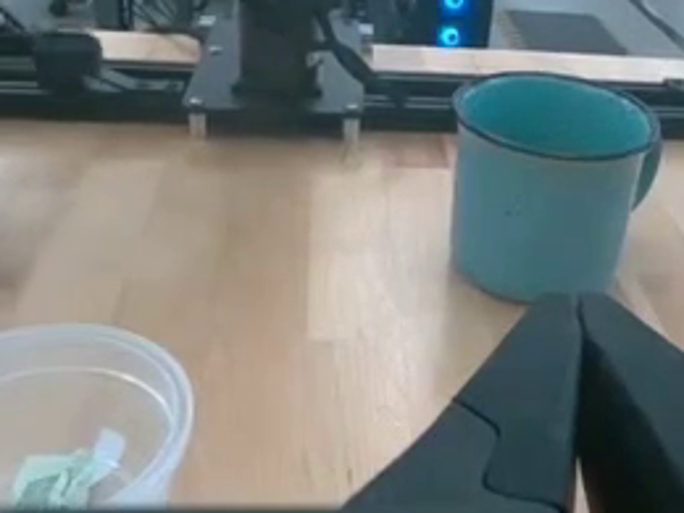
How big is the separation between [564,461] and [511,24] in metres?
3.371

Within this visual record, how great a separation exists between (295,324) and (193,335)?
0.161ft

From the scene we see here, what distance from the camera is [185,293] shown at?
467 millimetres

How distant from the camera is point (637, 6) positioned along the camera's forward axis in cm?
370.5

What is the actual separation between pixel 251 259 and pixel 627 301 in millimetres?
211

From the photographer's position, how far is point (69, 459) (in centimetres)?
36.1

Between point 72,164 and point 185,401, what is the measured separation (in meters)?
0.310

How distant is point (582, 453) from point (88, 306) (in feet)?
1.281

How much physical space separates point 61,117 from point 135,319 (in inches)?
9.75

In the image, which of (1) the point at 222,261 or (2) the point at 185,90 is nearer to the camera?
(1) the point at 222,261

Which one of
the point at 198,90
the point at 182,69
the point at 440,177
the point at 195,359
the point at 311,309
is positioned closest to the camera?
the point at 195,359

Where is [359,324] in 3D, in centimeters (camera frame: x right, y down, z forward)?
(1.0, 3.4, 44.3)

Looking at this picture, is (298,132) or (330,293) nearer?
(330,293)

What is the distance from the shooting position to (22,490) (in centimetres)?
34.6

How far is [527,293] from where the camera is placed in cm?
45.3

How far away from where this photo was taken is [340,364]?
41.7cm

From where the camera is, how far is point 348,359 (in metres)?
0.421

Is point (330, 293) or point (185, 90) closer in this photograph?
point (330, 293)

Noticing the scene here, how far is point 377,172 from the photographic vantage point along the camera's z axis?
1.918ft

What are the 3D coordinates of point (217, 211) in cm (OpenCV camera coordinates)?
(-7.2, -2.8, 53.5)

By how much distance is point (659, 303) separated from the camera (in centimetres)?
45.9

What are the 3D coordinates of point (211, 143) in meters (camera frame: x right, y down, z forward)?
(-0.087, -0.079, 0.615)

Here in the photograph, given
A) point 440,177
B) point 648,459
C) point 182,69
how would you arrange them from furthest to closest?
1. point 182,69
2. point 440,177
3. point 648,459
